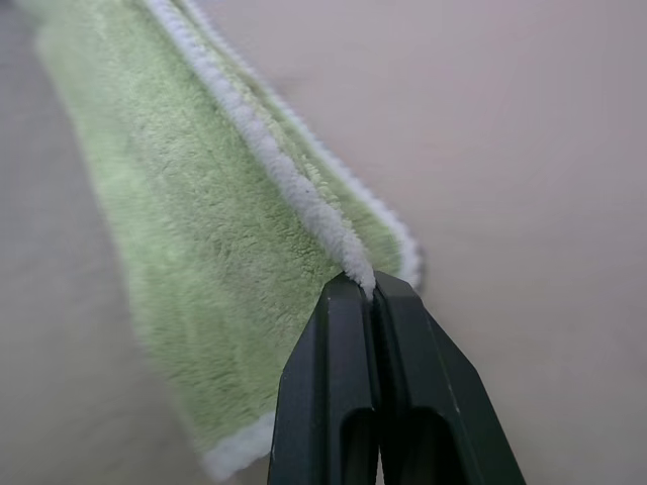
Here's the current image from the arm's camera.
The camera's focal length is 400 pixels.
| the spot at pixel (360,359) observed depth (millimetres) | 64 |
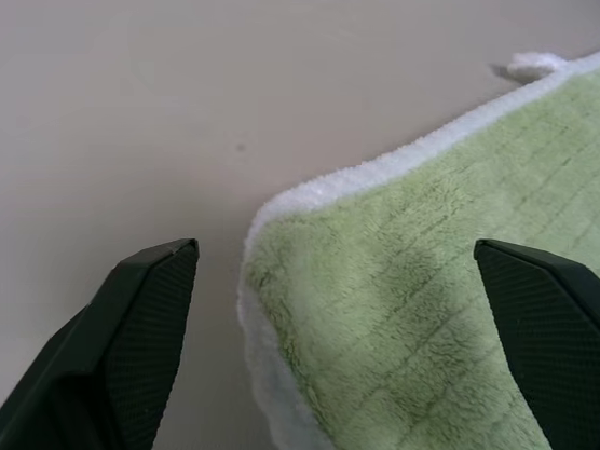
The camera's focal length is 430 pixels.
| the spot at pixel (560,172) observed depth (millimetres) | 172 |
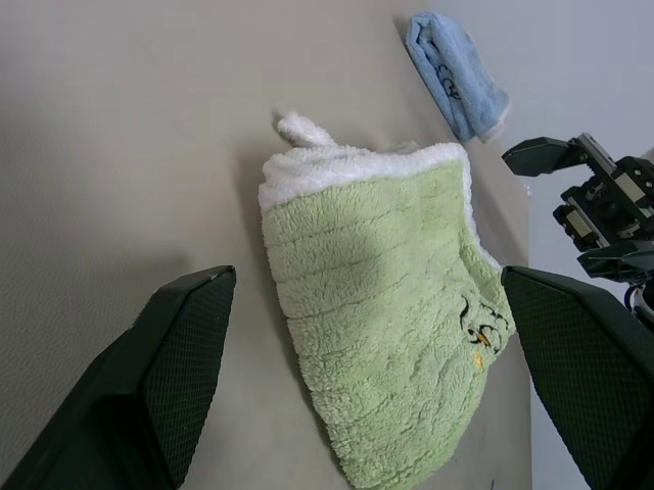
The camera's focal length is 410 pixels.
| the spot at pixel (147,163) observed depth (millimetres) | 123 |
